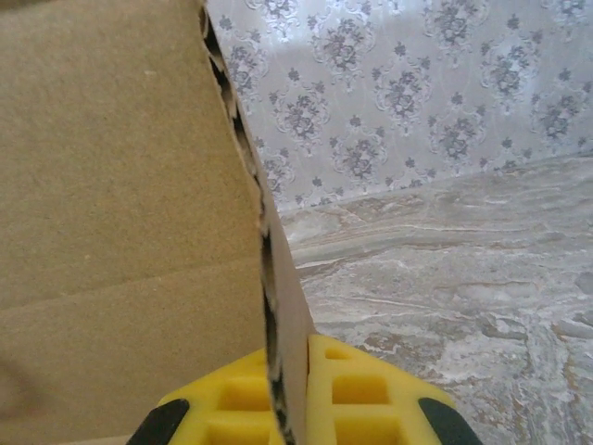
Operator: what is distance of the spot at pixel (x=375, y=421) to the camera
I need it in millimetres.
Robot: Approximately 58mm
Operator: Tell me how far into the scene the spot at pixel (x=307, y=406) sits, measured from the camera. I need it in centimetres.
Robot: Approximately 6cm
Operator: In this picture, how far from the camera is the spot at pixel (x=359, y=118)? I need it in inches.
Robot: Approximately 16in
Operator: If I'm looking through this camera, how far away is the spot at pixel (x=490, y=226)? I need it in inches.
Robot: Approximately 13in
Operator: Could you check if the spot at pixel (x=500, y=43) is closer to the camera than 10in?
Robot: No
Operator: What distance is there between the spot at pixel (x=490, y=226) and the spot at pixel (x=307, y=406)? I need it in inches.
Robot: Approximately 12in
